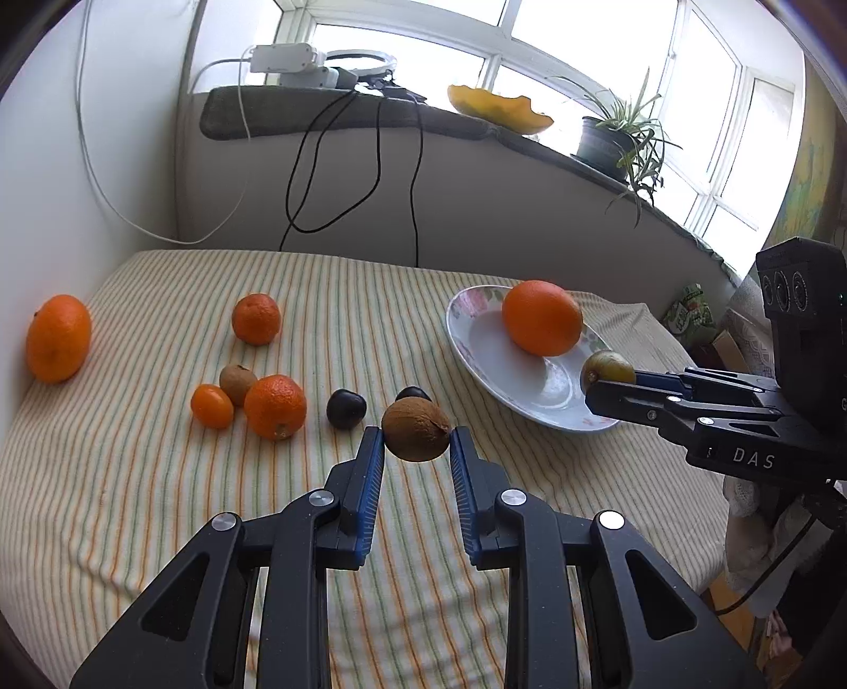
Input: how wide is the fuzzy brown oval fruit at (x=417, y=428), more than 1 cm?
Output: yep
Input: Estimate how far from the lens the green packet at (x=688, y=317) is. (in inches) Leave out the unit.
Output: 26.2
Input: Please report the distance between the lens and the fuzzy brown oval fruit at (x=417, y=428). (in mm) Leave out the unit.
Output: 113
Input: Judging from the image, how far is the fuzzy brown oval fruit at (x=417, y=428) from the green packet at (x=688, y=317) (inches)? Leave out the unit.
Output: 37.1
